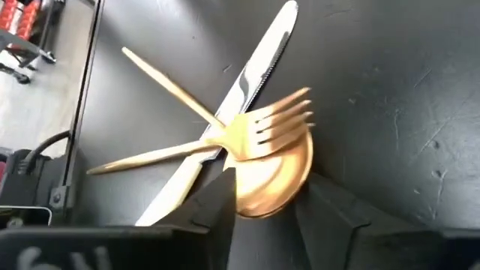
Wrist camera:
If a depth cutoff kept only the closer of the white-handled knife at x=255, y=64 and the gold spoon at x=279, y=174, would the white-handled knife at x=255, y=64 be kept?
no
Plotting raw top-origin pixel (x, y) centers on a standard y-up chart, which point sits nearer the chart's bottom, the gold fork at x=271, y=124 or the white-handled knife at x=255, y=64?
the white-handled knife
